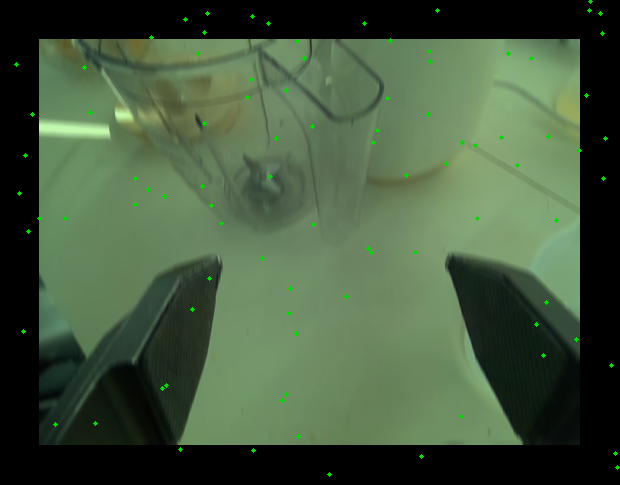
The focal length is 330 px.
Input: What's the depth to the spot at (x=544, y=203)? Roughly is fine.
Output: 29 centimetres.
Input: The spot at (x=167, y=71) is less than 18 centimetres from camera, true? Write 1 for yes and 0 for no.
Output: 1
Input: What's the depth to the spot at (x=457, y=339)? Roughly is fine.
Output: 24 centimetres.
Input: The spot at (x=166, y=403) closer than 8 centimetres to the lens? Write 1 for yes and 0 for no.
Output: 1
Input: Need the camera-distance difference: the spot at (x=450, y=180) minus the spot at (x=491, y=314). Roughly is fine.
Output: 23 centimetres.
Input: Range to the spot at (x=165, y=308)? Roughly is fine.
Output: 7 centimetres.
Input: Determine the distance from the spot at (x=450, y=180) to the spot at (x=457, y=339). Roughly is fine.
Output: 15 centimetres.
